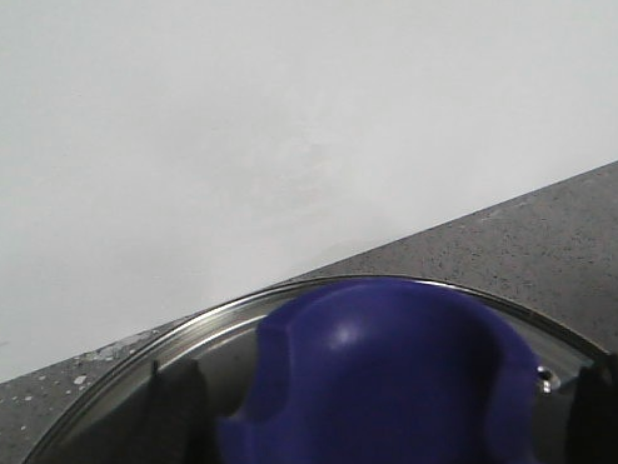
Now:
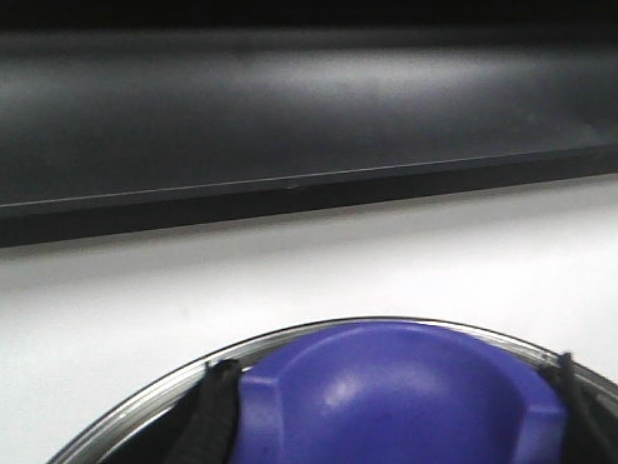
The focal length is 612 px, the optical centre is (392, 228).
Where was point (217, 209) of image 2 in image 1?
out of view
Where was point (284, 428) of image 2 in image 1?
moved
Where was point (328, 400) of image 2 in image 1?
moved
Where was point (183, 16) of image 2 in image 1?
out of view
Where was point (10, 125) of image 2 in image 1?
out of view
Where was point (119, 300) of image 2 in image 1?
out of view
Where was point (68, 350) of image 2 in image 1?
out of view
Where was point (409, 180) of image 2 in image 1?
out of view
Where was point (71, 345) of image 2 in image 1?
out of view
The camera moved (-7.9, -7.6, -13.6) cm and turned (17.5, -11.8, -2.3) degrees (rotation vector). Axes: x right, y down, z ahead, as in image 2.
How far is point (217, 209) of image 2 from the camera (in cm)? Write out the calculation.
Match in image 1: out of view, so can't triangulate
Estimated depth ≈ 32.3 cm
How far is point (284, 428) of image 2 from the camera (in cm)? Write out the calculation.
Match in image 1: it moved, so can't triangulate
Estimated depth ≈ 9.1 cm
